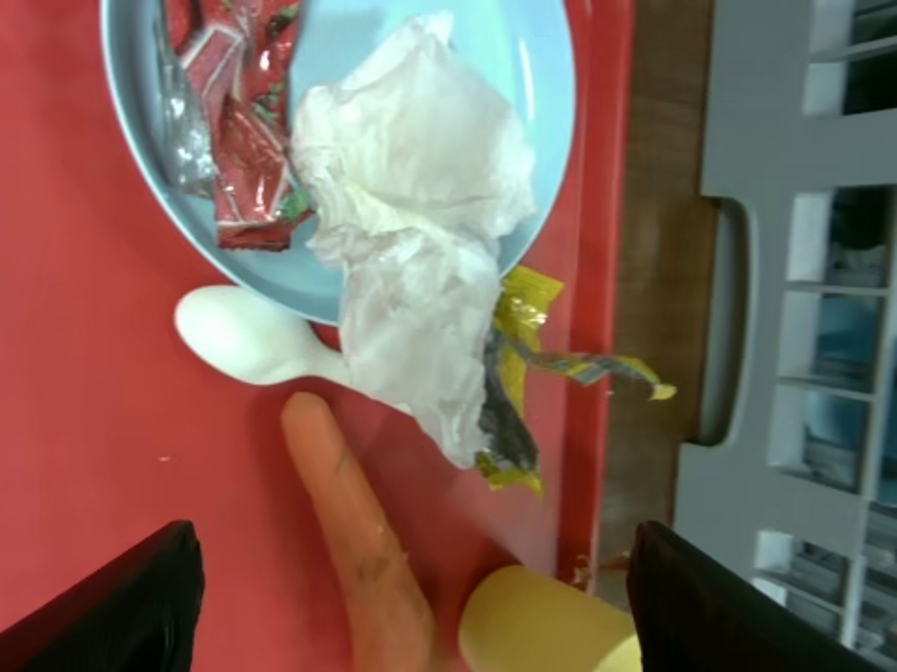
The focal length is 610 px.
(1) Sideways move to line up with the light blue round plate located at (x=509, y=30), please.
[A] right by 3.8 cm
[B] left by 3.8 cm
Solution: [A]
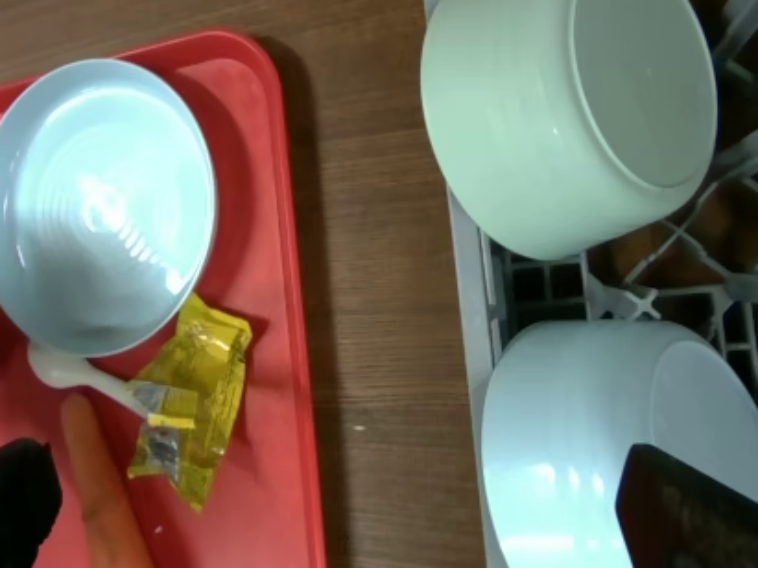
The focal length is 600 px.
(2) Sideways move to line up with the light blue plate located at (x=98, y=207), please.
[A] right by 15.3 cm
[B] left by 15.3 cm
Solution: [B]
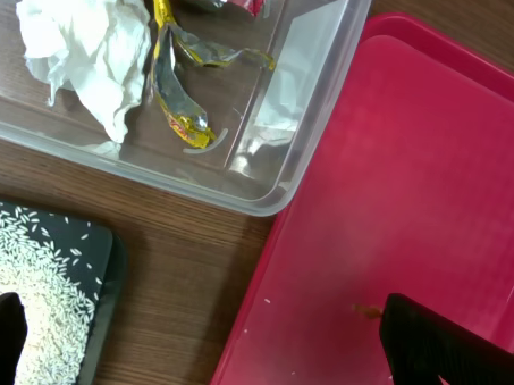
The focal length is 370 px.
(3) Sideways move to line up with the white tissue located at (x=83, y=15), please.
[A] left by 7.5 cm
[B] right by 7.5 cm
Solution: [A]
